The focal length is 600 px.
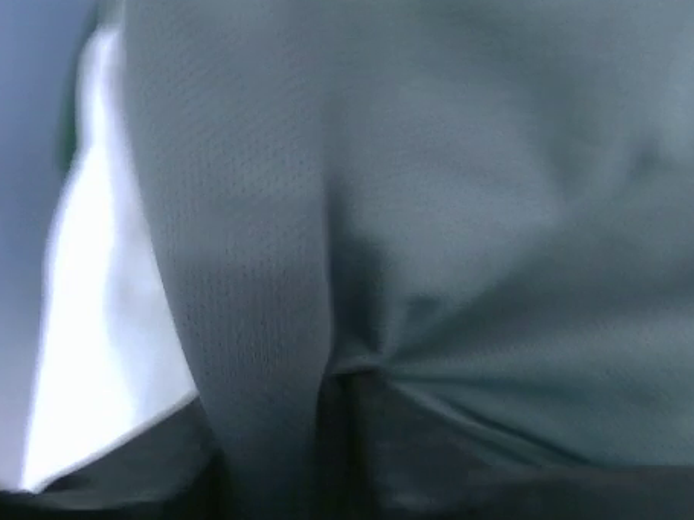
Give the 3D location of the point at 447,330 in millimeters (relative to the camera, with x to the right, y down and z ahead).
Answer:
(23, 16, 138)

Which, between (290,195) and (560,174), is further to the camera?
(560,174)

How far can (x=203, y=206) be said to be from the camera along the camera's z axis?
0.115 metres

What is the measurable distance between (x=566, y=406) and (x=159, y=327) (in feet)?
0.321

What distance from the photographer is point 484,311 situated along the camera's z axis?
0.140 metres

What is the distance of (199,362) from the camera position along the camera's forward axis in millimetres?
107

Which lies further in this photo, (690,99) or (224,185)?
(690,99)

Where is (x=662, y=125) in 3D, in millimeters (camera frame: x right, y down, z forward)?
(73, -31, 143)

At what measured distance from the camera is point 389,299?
5.20 inches

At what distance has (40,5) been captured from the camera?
0.201m

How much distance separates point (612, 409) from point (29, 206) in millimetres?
207

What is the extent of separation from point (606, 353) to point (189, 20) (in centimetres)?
11.8

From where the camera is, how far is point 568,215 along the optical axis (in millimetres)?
143

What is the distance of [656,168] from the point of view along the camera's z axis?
144mm

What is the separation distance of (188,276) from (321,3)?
6.8 cm

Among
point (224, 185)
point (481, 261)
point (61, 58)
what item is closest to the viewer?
point (224, 185)

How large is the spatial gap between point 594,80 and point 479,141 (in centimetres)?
3.0

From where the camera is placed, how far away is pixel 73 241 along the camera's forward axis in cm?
13.6

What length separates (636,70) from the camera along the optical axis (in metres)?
0.143

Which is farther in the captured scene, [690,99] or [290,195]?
[690,99]

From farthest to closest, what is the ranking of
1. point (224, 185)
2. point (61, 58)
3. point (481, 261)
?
point (61, 58) > point (481, 261) > point (224, 185)

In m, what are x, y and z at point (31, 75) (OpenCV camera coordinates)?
(-0.109, -0.064, 0.206)

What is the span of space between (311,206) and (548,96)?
65 mm
